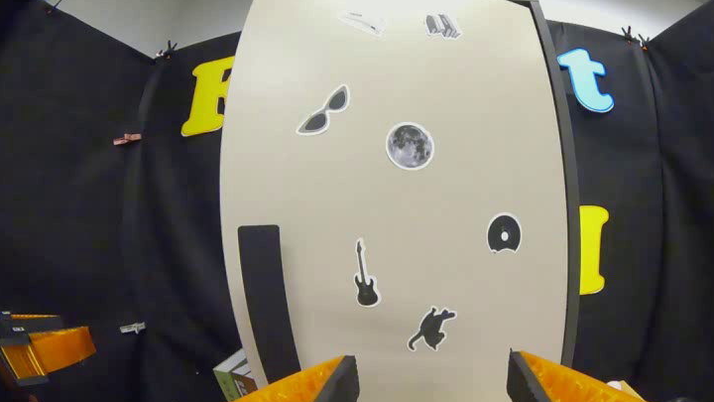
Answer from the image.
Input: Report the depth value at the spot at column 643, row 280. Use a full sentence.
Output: Looking through the camera, the spot at column 643, row 280 is about 754 millimeters away.
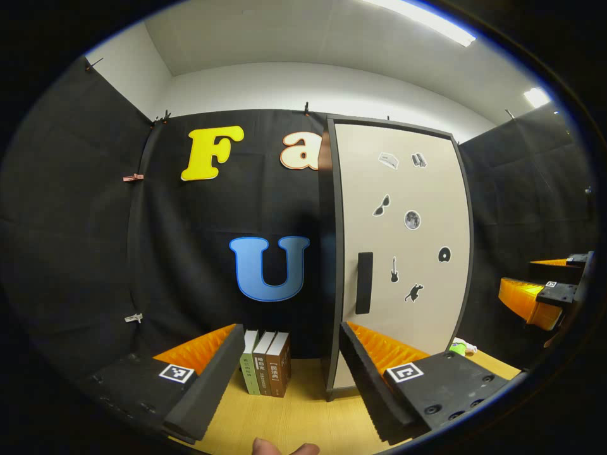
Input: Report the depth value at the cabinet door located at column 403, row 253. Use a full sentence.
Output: Looking through the camera, the cabinet door located at column 403, row 253 is about 400 millimeters away.
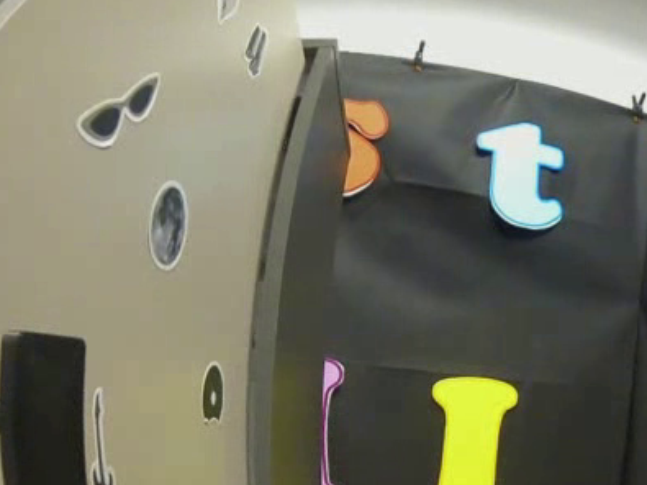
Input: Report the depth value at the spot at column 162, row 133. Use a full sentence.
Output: Looking through the camera, the spot at column 162, row 133 is about 247 millimeters away.
